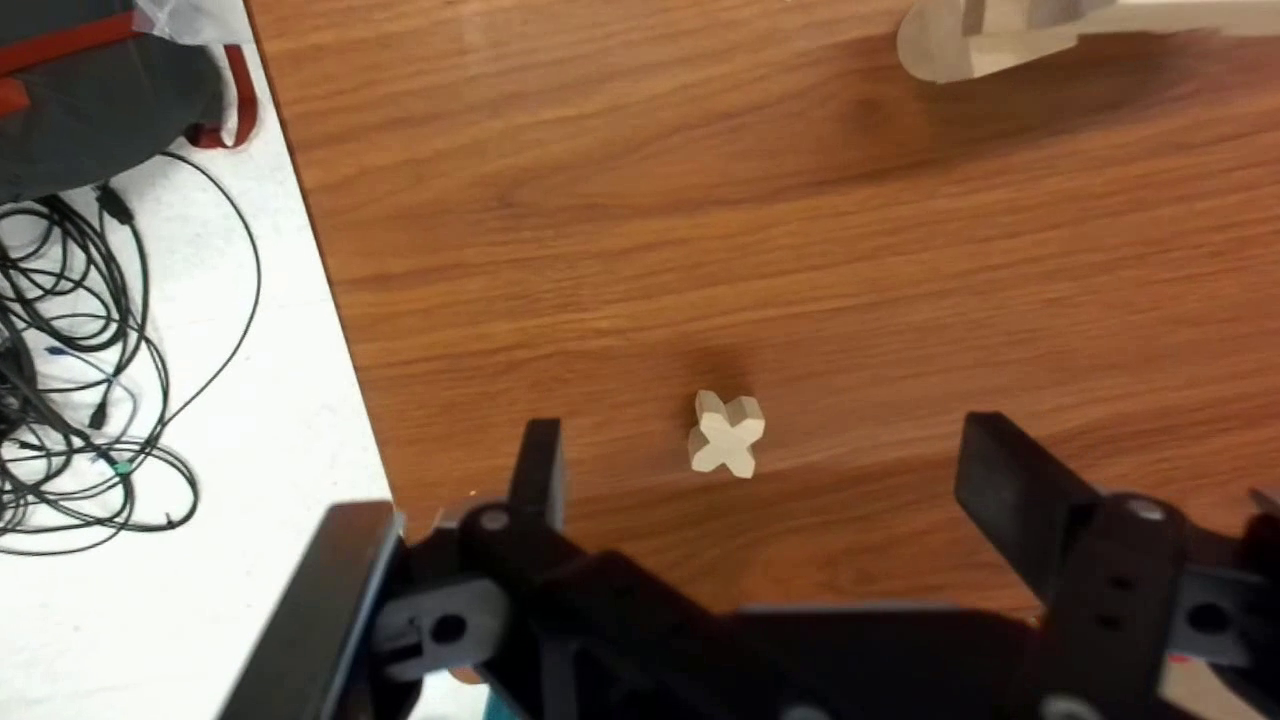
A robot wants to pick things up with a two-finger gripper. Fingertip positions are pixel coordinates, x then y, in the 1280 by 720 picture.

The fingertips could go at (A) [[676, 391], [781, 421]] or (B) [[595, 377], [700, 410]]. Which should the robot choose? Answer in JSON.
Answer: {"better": "A", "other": "finger_hits_object"}

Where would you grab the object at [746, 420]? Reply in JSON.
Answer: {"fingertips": [[664, 421], [784, 431]]}

